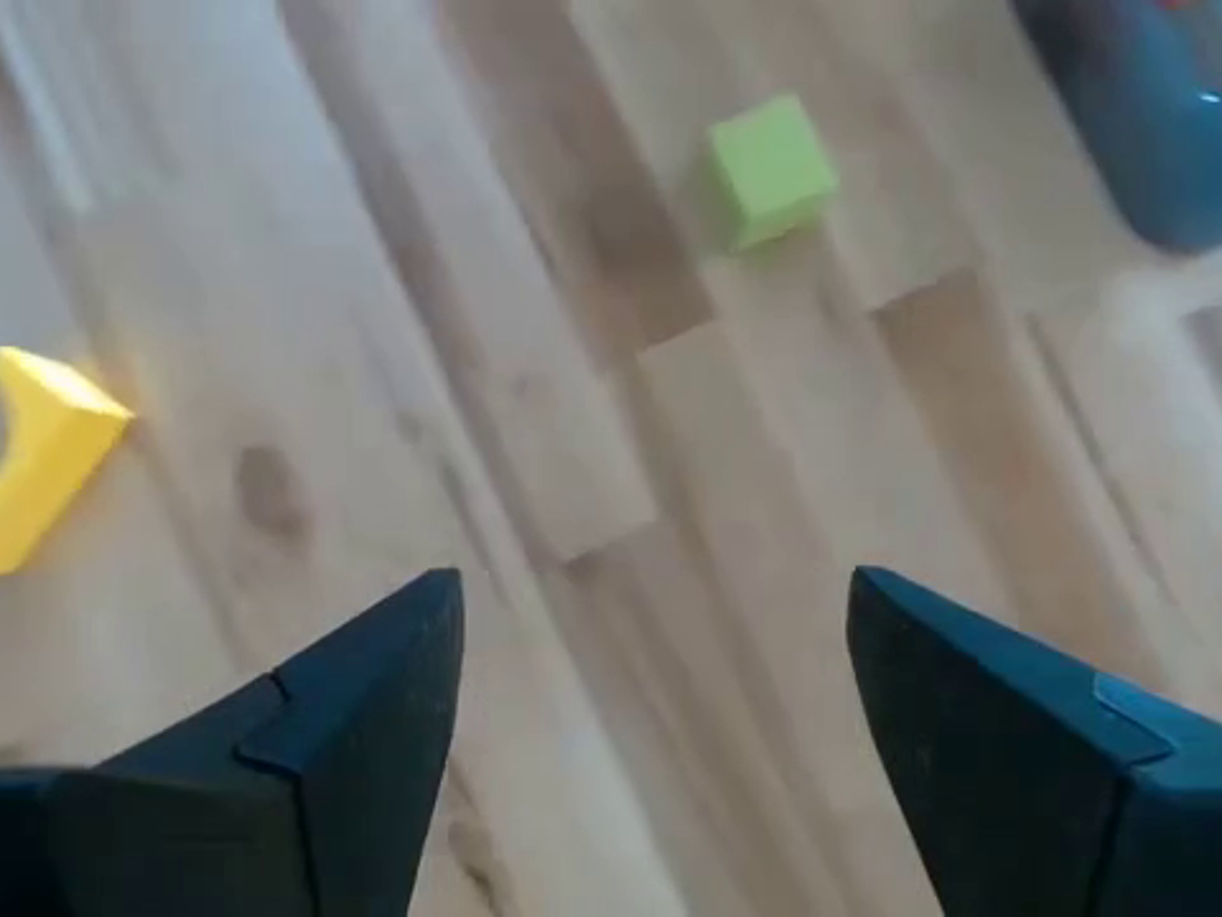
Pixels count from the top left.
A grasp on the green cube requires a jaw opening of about 31 millimetres.
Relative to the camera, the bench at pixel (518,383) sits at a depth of 262 millimetres.
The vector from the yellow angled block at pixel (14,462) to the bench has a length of 144 millimetres.
